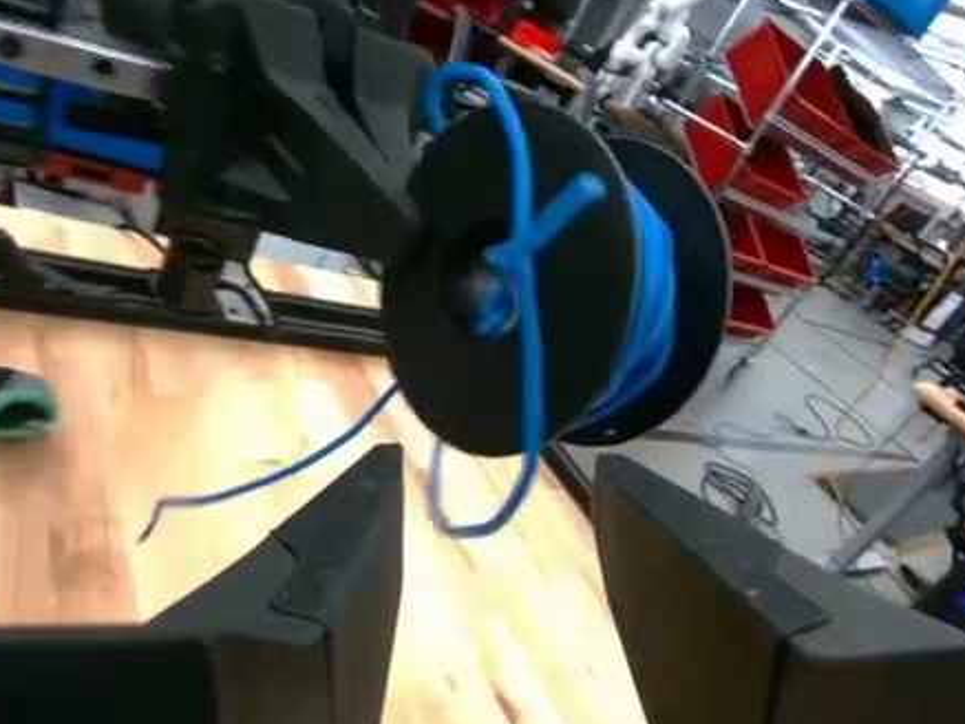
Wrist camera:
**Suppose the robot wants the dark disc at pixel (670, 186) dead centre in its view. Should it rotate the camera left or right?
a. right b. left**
a. right

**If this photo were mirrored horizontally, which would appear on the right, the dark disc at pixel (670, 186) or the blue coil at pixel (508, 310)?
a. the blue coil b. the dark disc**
a. the blue coil

